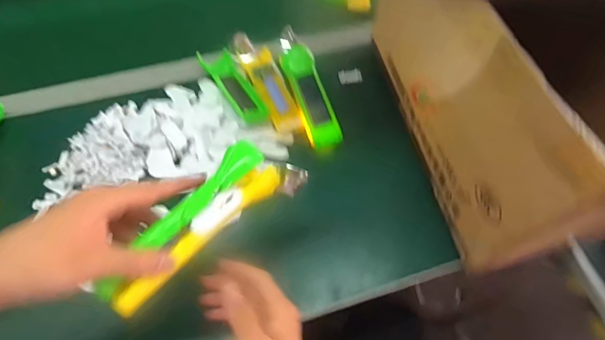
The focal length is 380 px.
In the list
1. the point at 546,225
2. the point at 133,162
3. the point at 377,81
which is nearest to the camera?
the point at 546,225

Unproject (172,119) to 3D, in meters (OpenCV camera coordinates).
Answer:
(-0.190, -0.075, 0.561)

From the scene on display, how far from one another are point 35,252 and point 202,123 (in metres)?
0.313

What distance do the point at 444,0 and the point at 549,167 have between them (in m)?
0.202

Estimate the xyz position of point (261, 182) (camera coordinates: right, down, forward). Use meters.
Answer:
(-0.036, 0.011, 0.339)

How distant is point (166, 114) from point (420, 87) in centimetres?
36.4

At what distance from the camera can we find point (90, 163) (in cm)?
53.2

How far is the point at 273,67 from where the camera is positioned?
603 millimetres

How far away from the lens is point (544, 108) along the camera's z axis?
300 mm

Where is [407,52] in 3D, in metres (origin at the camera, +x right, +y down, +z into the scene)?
(0.140, -0.156, 0.503)

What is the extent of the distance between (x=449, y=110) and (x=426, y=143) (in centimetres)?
8.8

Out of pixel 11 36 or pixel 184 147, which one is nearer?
pixel 184 147

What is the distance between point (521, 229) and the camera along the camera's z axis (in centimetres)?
36.3

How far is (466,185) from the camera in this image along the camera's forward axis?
0.440 meters

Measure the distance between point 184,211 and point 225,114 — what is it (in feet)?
0.909

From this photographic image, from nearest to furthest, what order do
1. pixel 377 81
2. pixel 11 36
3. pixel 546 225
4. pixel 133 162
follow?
pixel 546 225 < pixel 133 162 < pixel 377 81 < pixel 11 36

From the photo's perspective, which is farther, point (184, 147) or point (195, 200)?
point (184, 147)

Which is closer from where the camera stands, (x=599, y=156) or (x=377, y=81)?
(x=599, y=156)

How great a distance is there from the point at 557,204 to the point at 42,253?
1.295ft

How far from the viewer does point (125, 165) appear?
0.530 metres

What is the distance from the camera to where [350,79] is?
2.050 ft

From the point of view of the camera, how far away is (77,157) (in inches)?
21.25

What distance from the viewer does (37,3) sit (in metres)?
0.946
